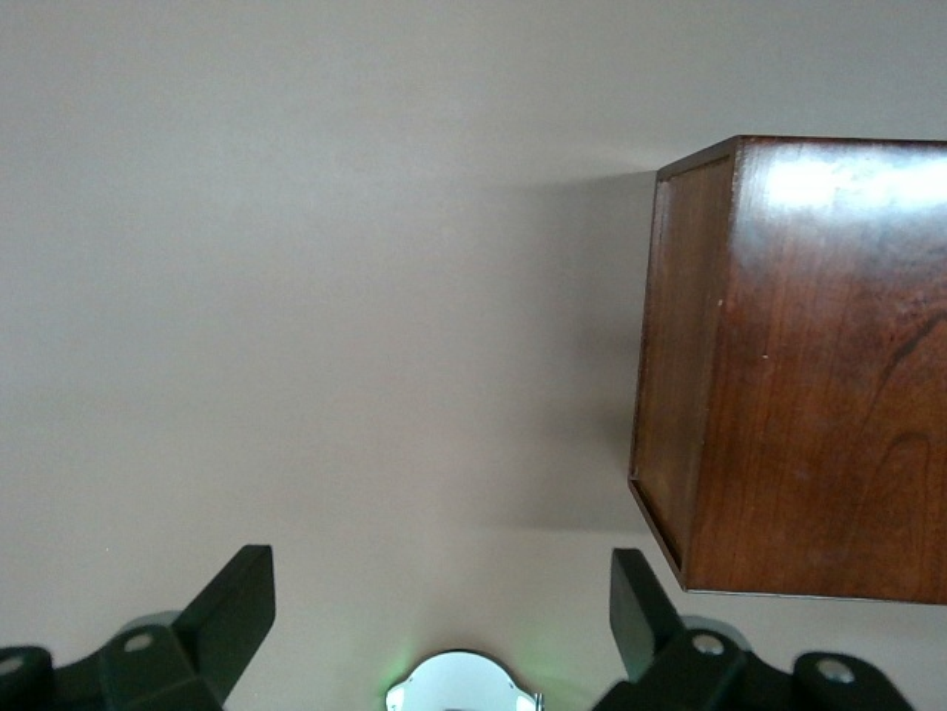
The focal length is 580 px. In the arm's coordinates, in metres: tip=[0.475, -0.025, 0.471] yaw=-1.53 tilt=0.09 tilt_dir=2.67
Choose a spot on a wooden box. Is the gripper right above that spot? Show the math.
Wooden box: pixel (790, 445)
Spot straight below the gripper: (488, 345)
Offset right in the picture ≈ 0.229 m
Offset up in the picture ≈ -0.048 m
Picture right, in the arm's axes = (cos(yaw), sin(yaw)) = (cos(-1.53), sin(-1.53)) = (0.041, -0.999)
Picture up, in the arm's axes = (-sin(yaw), cos(yaw)) = (0.999, 0.041)
Move = offset right × picture right + offset up × picture up = 0.229 × (0.041, -0.999) + (-0.048) × (0.999, 0.041) = (-0.039, -0.231) m
New position = tip + move = (0.475, -0.025) + (-0.039, -0.231) = (0.436, -0.256) m
Distance to move = √((-0.039)² + (-0.231)²) = 0.234 m
Lined up (within 0.02 m)? 0.234 ≥ 0.02, so no
